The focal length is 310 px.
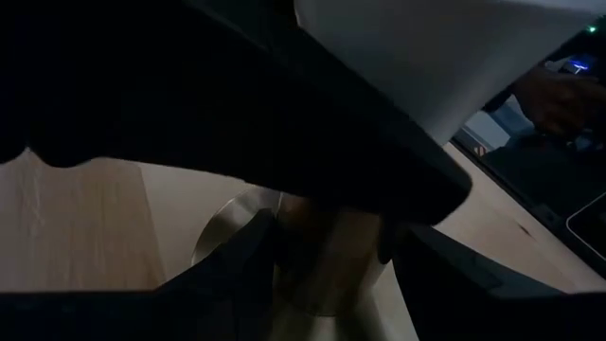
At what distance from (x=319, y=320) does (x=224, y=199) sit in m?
0.08

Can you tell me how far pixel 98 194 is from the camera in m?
0.14

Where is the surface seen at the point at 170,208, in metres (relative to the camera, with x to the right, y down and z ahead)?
(-0.062, 0.016, 0.141)

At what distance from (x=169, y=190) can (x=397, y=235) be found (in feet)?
0.36

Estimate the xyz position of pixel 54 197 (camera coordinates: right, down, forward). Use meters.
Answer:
(-0.107, 0.010, 0.129)

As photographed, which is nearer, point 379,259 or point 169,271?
point 379,259

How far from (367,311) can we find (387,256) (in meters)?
0.03

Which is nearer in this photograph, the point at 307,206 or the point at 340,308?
the point at 307,206

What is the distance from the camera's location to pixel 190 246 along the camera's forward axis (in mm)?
129

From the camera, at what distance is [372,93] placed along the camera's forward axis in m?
0.05

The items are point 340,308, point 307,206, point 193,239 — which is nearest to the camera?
point 307,206

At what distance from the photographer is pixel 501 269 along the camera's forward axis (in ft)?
0.22

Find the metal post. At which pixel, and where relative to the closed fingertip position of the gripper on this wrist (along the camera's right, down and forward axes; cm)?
[328, 260], offset (-0.4, 0.6, -2.3)

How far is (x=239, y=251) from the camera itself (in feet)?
0.24

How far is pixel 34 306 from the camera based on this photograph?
0.114ft

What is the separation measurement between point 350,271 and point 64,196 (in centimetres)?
12.6

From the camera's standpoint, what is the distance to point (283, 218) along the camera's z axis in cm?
9.2

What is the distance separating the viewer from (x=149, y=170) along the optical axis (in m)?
0.15
